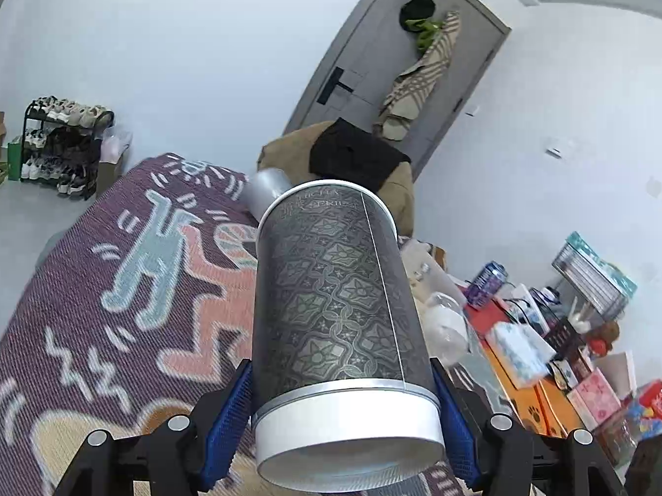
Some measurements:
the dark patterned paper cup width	6.1 centimeters.
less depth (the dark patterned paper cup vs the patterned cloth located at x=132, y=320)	The dark patterned paper cup.
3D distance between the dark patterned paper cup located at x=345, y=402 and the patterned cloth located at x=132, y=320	24.6 centimeters.
